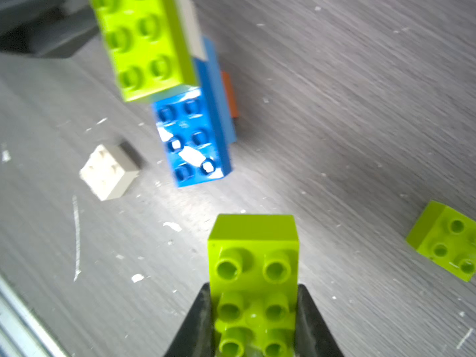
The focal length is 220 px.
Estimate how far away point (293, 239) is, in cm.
7.3
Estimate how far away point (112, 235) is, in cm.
20.9
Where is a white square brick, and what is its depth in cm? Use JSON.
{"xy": [110, 171], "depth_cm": 18.3}
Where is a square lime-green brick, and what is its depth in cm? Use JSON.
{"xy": [254, 243], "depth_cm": 7.2}
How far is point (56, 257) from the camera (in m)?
0.226
